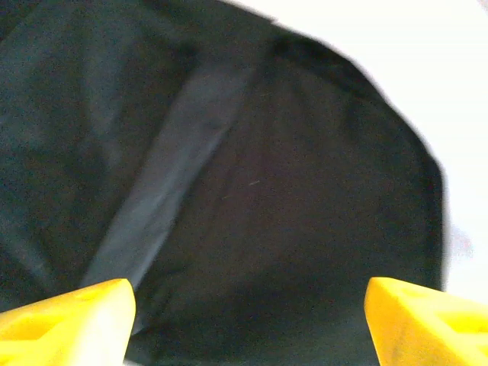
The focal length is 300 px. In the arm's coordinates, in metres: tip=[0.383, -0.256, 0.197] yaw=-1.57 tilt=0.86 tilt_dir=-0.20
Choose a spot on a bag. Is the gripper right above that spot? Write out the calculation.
Bag: at (197, 152)
Going straight down, the gripper lands at: (209, 300)
Error right in the image ≈ -0.014 m
Error up in the image ≈ 0.108 m
Image right, in the arm's axes = (cos(yaw), sin(yaw)) = (cos(-1.57), sin(-1.57)) = (0.001, -1.000)
Image up, in the arm's axes = (-sin(yaw), cos(yaw)) = (1.000, 0.001)
Move = error right × image right + error up × image up = -0.014 × (0.001, -1.000) + 0.108 × (1.000, 0.001) = (0.108, 0.014) m
Target = tip + move = (0.383, -0.256) + (0.108, 0.014) = (0.491, -0.242) m
Distance to move = √(0.108² + 0.014²) = 0.109 m
Lined up (within 0.02 m)? 0.109 ≥ 0.02, so no
